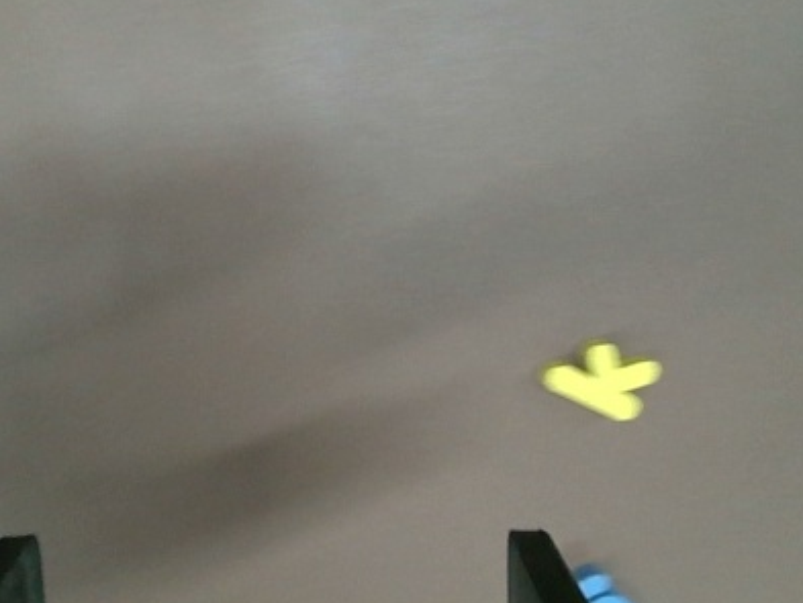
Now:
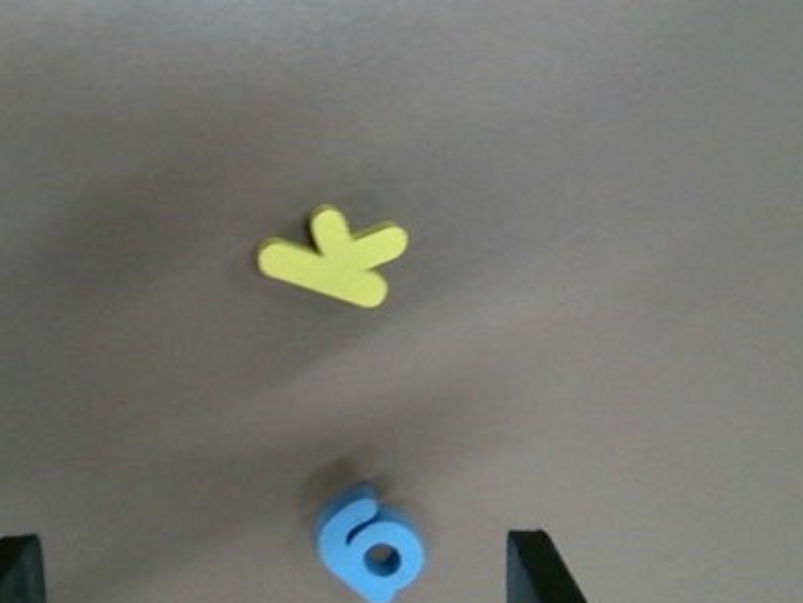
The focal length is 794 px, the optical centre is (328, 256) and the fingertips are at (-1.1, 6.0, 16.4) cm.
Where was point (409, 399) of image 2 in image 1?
[642, 495]
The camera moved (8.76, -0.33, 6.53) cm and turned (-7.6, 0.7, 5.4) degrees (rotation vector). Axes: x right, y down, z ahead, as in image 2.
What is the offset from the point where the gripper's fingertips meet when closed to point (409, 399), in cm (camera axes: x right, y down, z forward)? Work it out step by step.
In image 1: (642, 495)
Lens distortion: small
With the camera's turn undone = (642, 495) rotated by (7.6, -0.7, -5.4) degrees = (638, 354)
Parallax in x = 638 − 409 = 229 px
Pixels from centre = 638 − 328 = 310 px
Depth = (focal length × move right − pixels from centre × move ahead) ÷ parallax = (794 × 8.76 − 310 × 6.53) ÷ 229 = (6955.44 − 2024.3) ÷ 229 = 4931.14 ÷ 229 = 21.5 cm
Right of the camera = (x − centre x) × depth ÷ focal length = (409 − 328) × 21.5 ÷ 794 = 2.2 cm
Down from the camera = (y − centre y) × depth ÷ focal length = (399 − 256) × 21.5 ÷ 794 = 3.9 cm
From the fingertips = (right, down, depth) − fingertips = (2.2, 3.9, 21.5) − (-1.1, 6.0, 16.4) = (3.3, -2.1, 5.1) cm
Is that point where the fingertips would close? no
